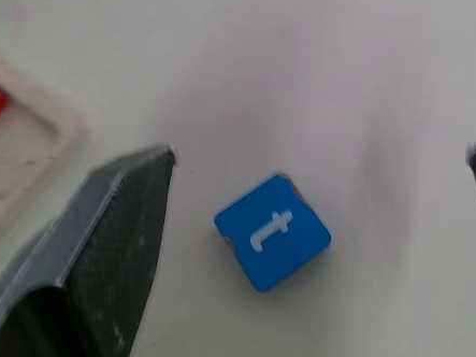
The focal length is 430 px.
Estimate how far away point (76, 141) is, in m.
0.167
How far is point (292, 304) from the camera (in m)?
0.142
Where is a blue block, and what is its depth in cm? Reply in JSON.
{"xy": [275, 232], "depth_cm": 13.9}
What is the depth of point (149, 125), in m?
0.168
